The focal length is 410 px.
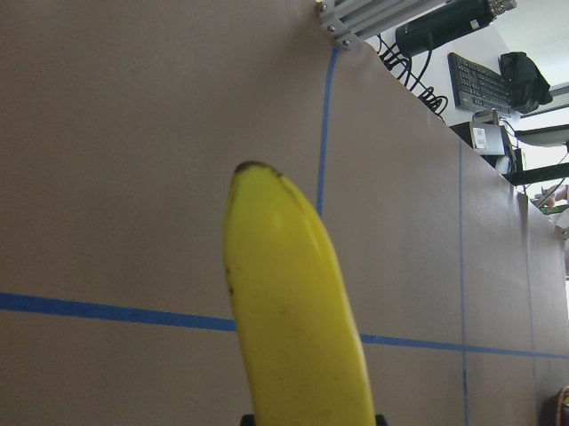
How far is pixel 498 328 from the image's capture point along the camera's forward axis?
2.749ft

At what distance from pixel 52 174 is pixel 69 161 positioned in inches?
0.61

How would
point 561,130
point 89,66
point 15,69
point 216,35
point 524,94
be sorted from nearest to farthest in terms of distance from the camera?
point 15,69 → point 89,66 → point 216,35 → point 561,130 → point 524,94

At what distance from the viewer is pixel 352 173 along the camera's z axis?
0.536 m

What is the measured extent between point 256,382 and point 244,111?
13.13 inches

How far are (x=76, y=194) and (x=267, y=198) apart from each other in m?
0.218

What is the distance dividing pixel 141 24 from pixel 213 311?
0.252 metres

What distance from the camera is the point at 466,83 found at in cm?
114.7

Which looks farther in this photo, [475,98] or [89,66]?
[475,98]

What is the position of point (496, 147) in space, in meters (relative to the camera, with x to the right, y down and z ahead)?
(0.563, -0.179, 1.095)

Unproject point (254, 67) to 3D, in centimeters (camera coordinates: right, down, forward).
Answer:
(-3.1, -15.4, 43.1)

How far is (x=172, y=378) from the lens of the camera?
0.328m

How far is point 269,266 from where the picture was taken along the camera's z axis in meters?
0.119

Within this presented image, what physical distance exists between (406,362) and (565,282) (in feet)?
3.393

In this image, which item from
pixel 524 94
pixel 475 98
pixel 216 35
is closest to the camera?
pixel 216 35

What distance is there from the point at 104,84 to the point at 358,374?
291 mm

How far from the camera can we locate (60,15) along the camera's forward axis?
297mm

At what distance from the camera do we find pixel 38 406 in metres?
0.262

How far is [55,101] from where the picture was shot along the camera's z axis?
0.948ft

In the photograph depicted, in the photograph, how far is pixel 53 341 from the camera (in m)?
0.272

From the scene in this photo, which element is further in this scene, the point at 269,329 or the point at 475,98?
the point at 475,98

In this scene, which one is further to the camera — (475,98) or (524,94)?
(524,94)

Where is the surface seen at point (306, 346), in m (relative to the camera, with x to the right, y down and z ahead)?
(0.006, 0.037, 0.115)
